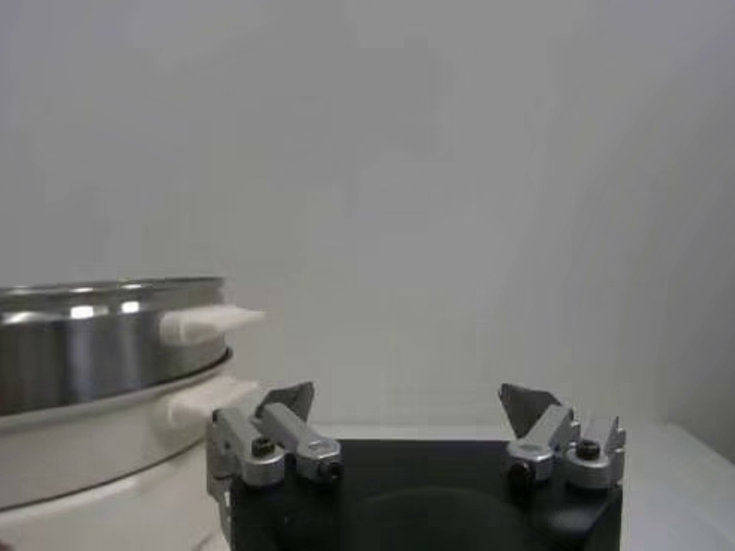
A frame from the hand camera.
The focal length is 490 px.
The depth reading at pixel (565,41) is 24 inches.
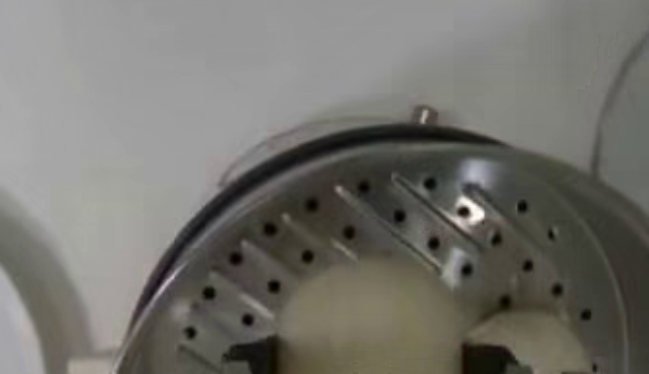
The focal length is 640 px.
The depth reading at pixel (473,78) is 19 inches.
